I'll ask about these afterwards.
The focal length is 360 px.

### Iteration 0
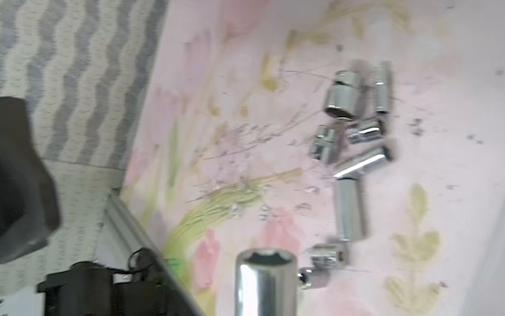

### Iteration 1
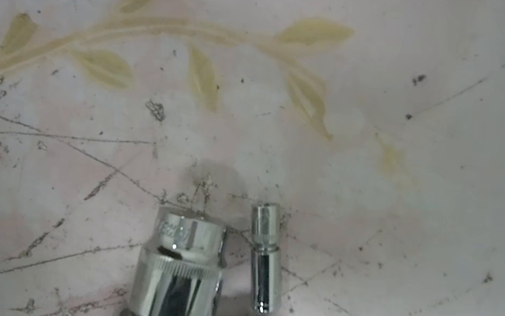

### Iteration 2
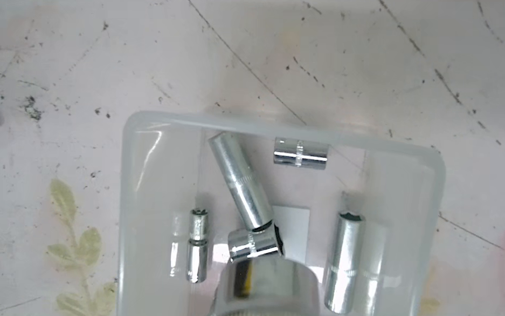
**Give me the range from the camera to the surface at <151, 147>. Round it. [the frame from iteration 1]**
In camera coordinates, the surface at <151, 147> has a depth of 15 centimeters.

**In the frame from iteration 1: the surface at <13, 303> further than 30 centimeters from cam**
no

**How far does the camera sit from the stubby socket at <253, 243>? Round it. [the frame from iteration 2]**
The stubby socket at <253, 243> has a depth from the camera of 20 centimeters.

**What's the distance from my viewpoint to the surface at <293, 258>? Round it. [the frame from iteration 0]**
By my estimate, the surface at <293, 258> is 8 centimeters from the camera.

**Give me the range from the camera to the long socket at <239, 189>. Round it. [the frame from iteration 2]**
The long socket at <239, 189> has a depth from the camera of 19 centimeters.

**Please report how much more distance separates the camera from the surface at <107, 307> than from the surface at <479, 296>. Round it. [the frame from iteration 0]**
Measured from the camera, the surface at <107, 307> sits behind the surface at <479, 296> by 21 centimeters.

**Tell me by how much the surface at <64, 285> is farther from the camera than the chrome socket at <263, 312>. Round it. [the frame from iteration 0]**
Depth-wise, the surface at <64, 285> exceeds the chrome socket at <263, 312> by 35 centimeters.

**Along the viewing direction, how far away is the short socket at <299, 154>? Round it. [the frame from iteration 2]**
Relative to the camera, the short socket at <299, 154> sits at a depth of 19 centimeters.

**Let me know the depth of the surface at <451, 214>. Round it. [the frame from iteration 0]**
By my estimate, the surface at <451, 214> is 25 centimeters from the camera.

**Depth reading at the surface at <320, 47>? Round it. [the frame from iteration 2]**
The surface at <320, 47> has a depth from the camera of 18 centimeters.

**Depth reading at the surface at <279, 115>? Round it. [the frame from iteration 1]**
Along the camera's viewing axis, the surface at <279, 115> is 14 centimeters out.

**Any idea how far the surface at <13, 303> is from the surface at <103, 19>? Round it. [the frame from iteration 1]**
Measured in 3D, the distance from the surface at <13, 303> to the surface at <103, 19> is 12 centimeters.

